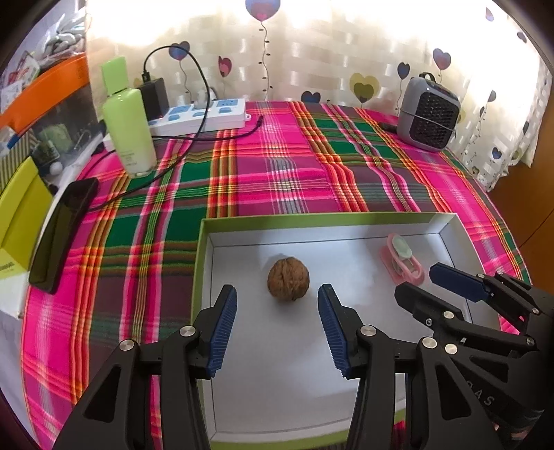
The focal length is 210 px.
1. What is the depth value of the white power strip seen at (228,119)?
0.272m
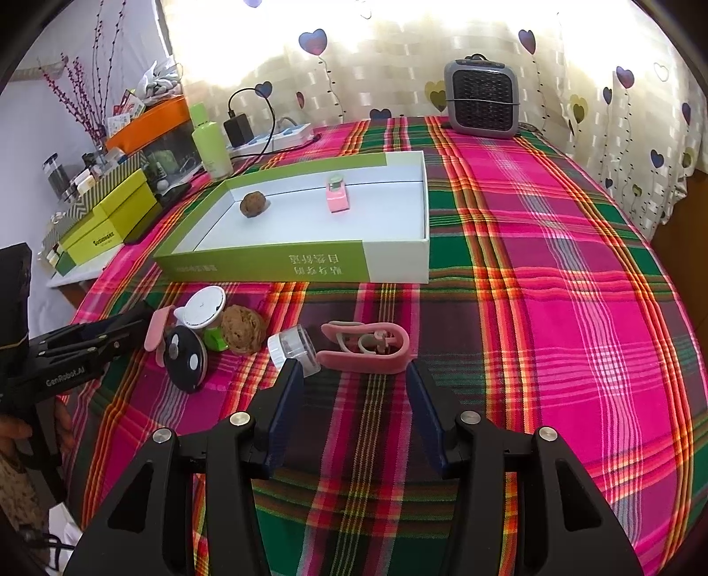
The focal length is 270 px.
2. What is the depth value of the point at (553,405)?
0.102m
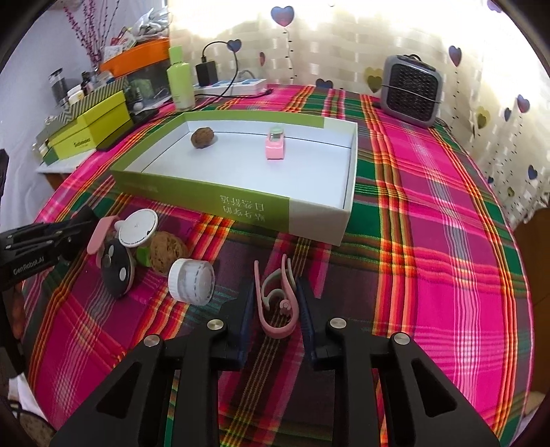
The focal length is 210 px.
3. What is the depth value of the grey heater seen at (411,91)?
0.258m
